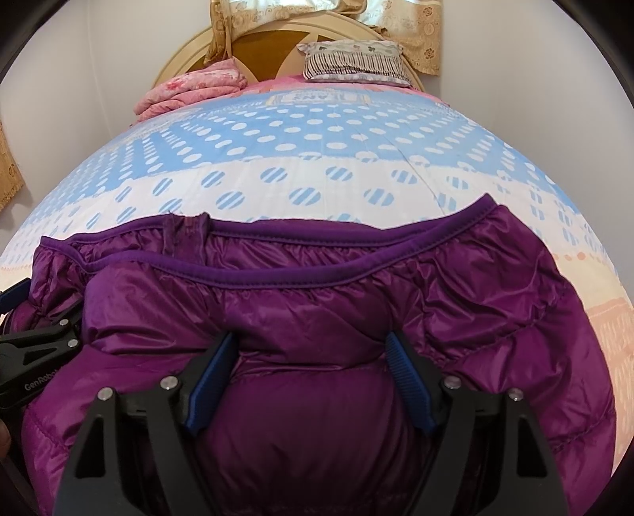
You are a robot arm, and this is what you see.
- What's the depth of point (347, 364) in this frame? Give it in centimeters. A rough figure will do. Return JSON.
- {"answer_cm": 10}
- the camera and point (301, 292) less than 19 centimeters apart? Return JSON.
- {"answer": true}
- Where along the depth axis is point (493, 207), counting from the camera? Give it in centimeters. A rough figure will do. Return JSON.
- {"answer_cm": 11}
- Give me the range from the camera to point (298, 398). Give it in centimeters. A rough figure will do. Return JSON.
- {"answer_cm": 9}
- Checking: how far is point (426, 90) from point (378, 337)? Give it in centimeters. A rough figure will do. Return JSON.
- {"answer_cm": 170}
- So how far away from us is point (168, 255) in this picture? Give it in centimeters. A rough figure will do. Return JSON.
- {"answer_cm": 12}
